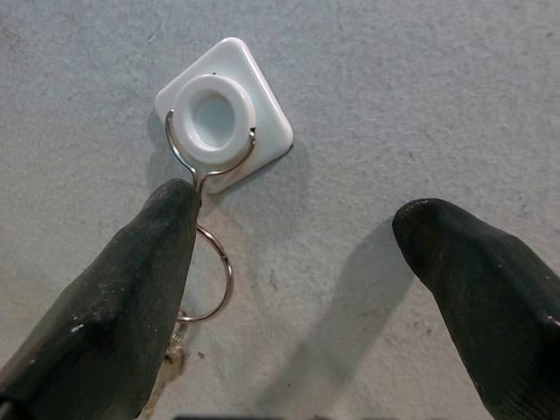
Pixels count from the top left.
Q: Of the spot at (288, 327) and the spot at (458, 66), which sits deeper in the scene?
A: spot at (288, 327)
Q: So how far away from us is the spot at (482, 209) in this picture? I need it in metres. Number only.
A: 0.100
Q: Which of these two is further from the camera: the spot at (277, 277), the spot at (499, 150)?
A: spot at (277, 277)
